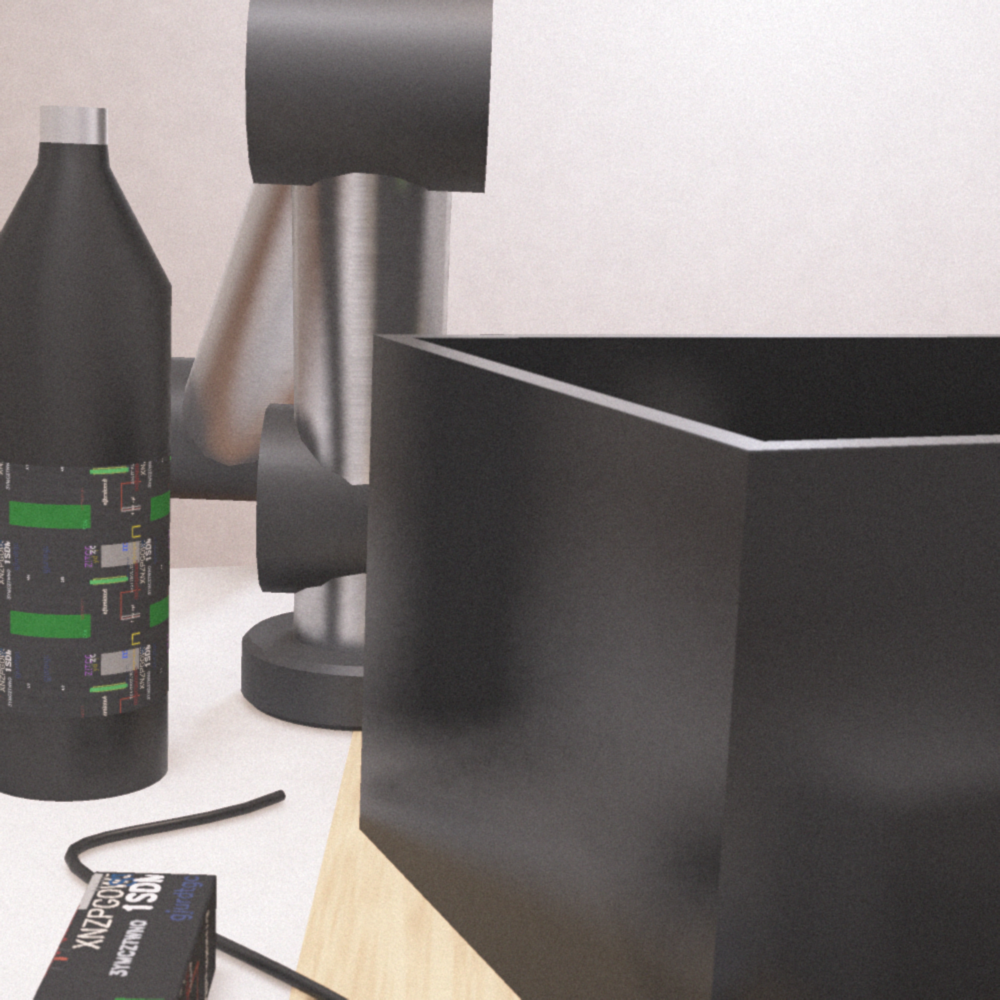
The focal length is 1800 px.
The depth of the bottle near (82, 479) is 79 cm.
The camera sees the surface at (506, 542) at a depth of 64 cm.
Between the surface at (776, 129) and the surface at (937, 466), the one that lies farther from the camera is the surface at (776, 129).
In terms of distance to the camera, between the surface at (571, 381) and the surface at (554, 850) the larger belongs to the surface at (571, 381).
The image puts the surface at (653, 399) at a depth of 80 cm.
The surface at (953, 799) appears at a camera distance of 54 cm.
